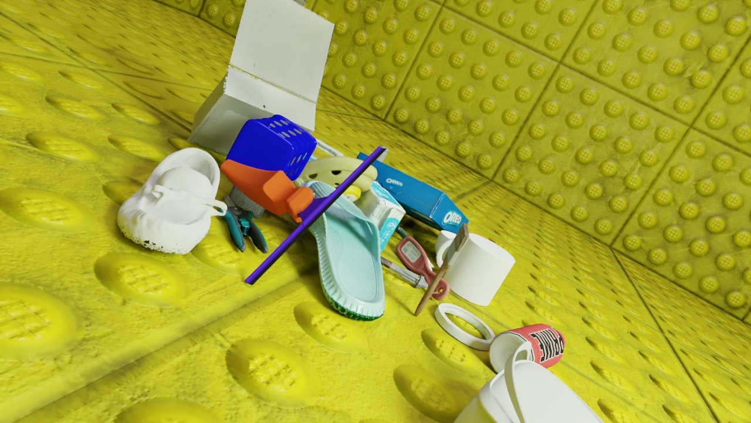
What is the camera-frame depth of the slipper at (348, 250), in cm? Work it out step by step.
Edges: (332, 187), (353, 318)
Physical size across the view ≈ 17.8 cm
Size in the image = √((353 - 332)² + (318 - 187)²) = 133 px
Focal length ≈ 540 px
Depth = focal length × physical size / size in the image = 540 × 17.8 / 133 = 72.3 cm
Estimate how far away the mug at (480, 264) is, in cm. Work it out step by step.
Edges: (435, 242), (502, 283)
Physical size across the view ≈ 13.4 cm
Size in the image = √((502 - 435)² + (283 - 242)²) = 79 px
Depth = focal length × physical size / size in the image = 540 × 13.4 / 79 = 91.6 cm
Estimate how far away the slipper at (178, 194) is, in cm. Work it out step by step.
Edges: (213, 157), (136, 243)
Physical size across the view ≈ 13.7 cm
Size in the image = √((213 - 136)² + (243 - 157)²) = 115 px
Depth = focal length × physical size / size in the image = 540 × 13.7 / 115 = 64.3 cm
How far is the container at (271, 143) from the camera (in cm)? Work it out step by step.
Edges: (238, 132), (310, 156)
Physical size across the view ≈ 11.1 cm
Size in the image = √((310 - 238)² + (156 - 132)²) = 76 px
Depth = focal length × physical size / size in the image = 540 × 11.1 / 76 = 78.9 cm
